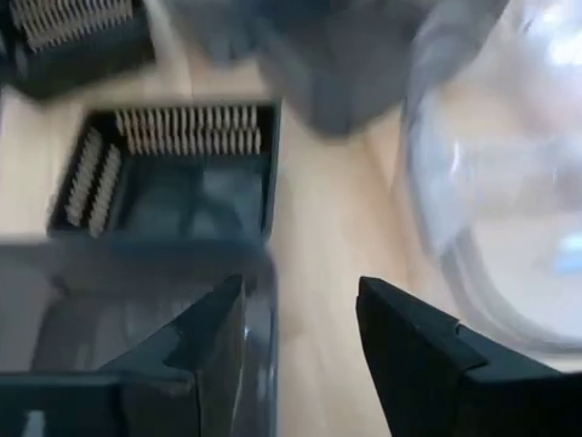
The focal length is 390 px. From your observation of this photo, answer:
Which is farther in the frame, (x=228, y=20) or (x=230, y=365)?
(x=228, y=20)

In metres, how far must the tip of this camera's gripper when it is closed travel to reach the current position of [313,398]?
0.167

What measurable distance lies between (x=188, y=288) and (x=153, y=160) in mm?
121

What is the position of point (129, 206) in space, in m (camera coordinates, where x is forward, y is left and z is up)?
(0.315, 0.133, 0.009)

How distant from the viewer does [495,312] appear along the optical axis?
264 millimetres

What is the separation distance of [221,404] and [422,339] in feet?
0.130

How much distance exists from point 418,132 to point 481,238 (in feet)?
0.325

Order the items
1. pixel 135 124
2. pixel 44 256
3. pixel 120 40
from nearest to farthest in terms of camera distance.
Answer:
1. pixel 44 256
2. pixel 135 124
3. pixel 120 40

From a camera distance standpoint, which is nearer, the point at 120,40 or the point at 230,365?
the point at 230,365

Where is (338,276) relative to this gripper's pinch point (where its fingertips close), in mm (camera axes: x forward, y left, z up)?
(172, -29, -22)

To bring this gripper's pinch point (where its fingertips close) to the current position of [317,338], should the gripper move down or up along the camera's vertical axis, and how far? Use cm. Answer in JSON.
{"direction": "down", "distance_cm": 6.1}

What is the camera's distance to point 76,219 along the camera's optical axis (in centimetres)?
28.0

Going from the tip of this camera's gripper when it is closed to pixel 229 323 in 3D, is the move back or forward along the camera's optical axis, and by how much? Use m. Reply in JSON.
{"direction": "back", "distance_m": 0.031}

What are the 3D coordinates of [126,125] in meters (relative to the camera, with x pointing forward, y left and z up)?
(0.310, 0.133, 0.075)

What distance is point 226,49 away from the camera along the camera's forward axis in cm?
35.5

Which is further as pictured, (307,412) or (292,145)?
(292,145)

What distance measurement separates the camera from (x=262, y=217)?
0.294 m

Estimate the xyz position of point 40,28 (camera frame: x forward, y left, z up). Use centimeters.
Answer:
(39.7, 26.3, 20.0)

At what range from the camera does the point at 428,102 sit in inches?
13.42

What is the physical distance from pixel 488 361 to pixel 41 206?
358 millimetres

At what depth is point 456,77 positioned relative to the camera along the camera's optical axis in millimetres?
350

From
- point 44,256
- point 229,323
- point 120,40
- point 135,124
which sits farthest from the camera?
point 120,40

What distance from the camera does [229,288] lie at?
9.3 cm

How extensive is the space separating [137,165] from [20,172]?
0.113 metres

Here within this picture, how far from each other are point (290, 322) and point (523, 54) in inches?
12.17

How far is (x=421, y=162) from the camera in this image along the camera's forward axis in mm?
317

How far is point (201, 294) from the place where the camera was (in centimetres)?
28.2
